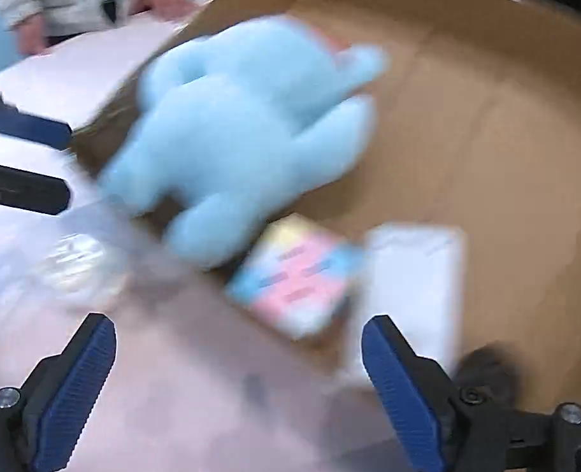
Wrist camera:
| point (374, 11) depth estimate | 385 millimetres |
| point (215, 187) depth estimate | 266 millimetres |
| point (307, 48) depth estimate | 276 millimetres |
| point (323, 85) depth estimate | 282 millimetres |
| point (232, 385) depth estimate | 272 millimetres |
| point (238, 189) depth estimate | 264 millimetres |
